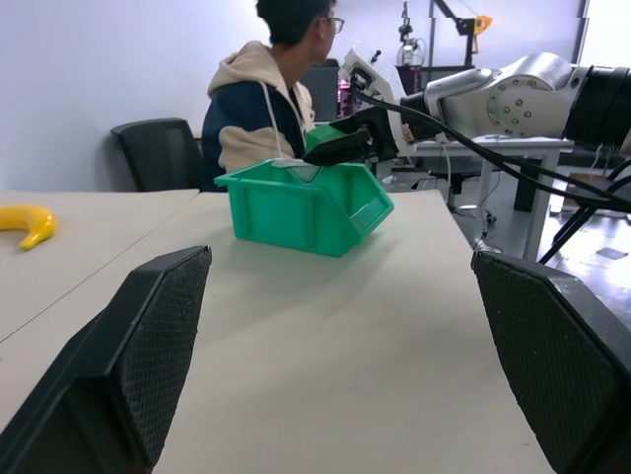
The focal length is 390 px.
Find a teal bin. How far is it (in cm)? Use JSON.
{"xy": [325, 216], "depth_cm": 41.8}
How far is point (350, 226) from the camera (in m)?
0.409
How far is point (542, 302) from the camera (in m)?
0.073
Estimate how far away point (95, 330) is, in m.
0.062
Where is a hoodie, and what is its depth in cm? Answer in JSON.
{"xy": [259, 120], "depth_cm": 88.5}
